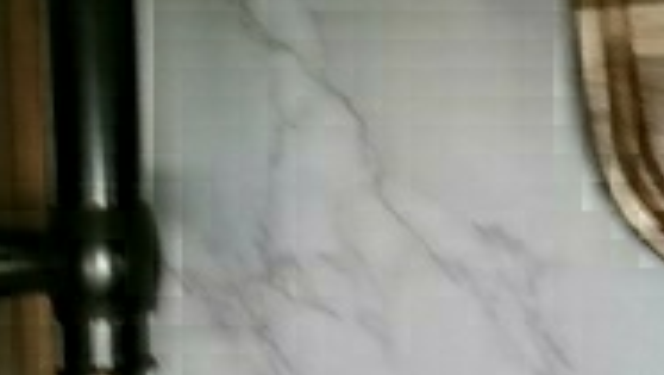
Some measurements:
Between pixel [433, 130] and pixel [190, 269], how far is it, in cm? They're about 9.0 centimeters apart.
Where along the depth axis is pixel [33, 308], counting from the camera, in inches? It's roughly 13.6 inches from the lens.
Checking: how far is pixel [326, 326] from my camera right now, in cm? It's 35.1 centimeters away.
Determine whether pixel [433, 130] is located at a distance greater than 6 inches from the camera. yep
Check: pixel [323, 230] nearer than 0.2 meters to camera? nope
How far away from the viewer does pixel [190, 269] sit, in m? About 0.358 meters from the camera.
